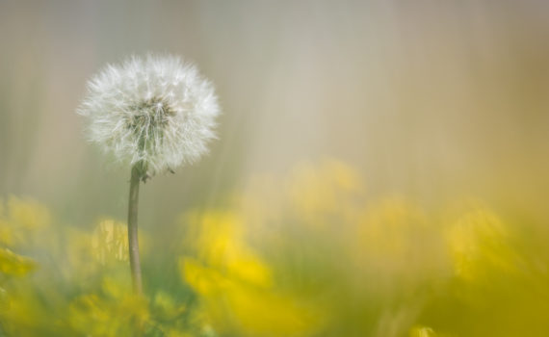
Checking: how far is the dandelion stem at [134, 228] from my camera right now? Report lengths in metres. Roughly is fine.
0.19 metres
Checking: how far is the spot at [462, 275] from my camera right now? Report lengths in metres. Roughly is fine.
0.21 metres
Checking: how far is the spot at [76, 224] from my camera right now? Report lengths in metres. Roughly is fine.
0.24 metres
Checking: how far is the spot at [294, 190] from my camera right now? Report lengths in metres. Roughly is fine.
0.25 metres
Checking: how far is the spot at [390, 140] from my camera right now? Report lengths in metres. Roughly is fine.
0.25 metres
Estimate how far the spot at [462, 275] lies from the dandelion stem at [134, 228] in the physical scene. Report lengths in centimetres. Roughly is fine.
11 centimetres
